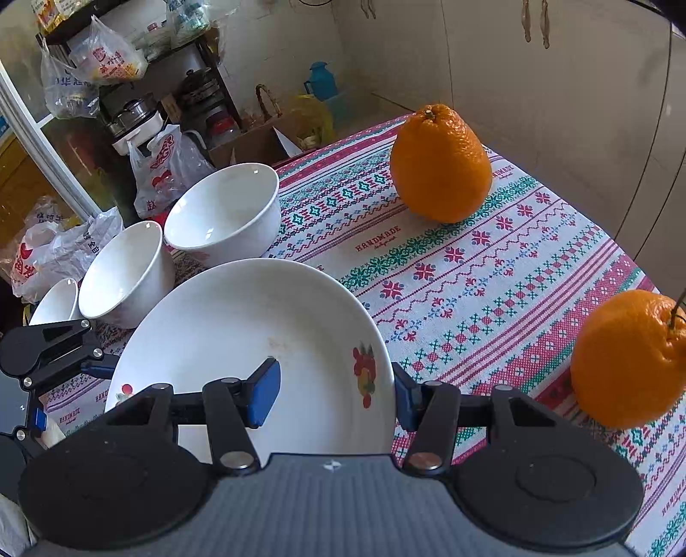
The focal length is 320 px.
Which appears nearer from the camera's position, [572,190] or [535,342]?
[535,342]

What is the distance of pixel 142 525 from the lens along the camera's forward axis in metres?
0.034

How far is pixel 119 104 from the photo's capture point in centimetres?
112.9

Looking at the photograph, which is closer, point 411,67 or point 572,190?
point 572,190

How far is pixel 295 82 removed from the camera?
1441mm

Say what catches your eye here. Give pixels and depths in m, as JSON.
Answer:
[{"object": "patterned tablecloth", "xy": [472, 266], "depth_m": 0.221}, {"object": "white bowls", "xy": [225, 214], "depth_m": 0.300}]

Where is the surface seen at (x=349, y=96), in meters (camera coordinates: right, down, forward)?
(0.089, -1.004, 1.404)

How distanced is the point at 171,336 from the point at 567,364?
25.1cm

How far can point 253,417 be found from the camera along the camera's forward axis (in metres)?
0.096

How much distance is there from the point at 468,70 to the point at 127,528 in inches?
47.33

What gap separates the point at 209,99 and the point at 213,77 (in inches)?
4.31

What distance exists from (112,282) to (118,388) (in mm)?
180

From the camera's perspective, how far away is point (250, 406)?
0.313ft

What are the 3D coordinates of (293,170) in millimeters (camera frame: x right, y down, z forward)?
(-44, -141, 344)

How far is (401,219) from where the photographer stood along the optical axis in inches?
10.33

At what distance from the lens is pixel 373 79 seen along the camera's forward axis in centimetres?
137.4

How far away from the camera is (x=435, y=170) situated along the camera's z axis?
0.201 m

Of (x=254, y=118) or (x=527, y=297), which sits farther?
(x=254, y=118)
